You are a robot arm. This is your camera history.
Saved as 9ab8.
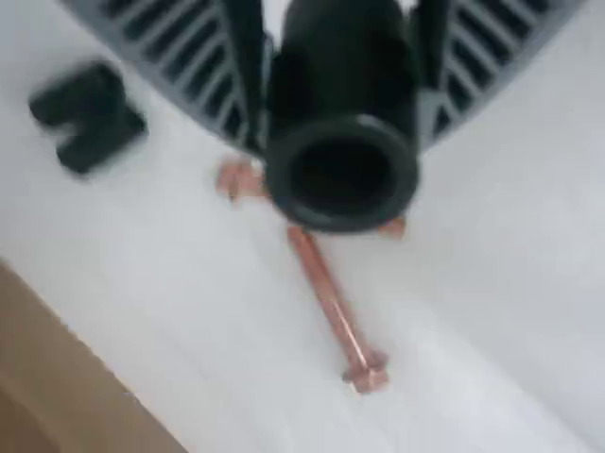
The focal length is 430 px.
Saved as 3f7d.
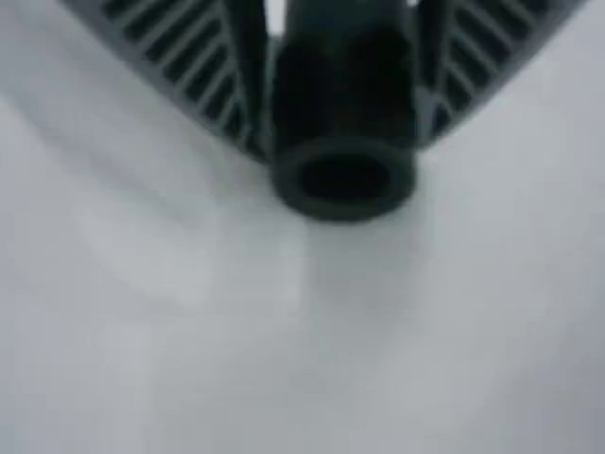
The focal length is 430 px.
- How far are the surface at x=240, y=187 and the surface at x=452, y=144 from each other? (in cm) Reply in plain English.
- Measured point to point, the surface at x=240, y=187 and the surface at x=452, y=144 are 6.0 cm apart.
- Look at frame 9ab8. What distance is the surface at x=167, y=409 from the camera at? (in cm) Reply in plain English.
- The camera is separated from the surface at x=167, y=409 by 28.3 cm.
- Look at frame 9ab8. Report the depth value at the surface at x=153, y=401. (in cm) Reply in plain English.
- The surface at x=153, y=401 lies at roughly 28.5 cm from the camera.
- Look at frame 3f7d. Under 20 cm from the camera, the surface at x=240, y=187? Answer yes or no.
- yes
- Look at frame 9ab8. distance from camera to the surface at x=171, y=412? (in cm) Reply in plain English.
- The range from the camera to the surface at x=171, y=412 is 28.2 cm.
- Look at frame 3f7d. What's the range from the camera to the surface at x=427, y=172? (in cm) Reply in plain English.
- The camera is separated from the surface at x=427, y=172 by 12.2 cm.
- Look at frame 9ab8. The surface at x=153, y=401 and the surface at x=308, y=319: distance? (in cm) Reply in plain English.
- A string stretched from the surface at x=153, y=401 to the surface at x=308, y=319 would measure 11.6 cm.
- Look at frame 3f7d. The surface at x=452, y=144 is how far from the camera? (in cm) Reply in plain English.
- The surface at x=452, y=144 sits 11.7 cm from the camera.
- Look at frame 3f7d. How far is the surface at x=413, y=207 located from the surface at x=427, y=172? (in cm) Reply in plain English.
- A straight line from the surface at x=413, y=207 to the surface at x=427, y=172 would be 1.1 cm long.
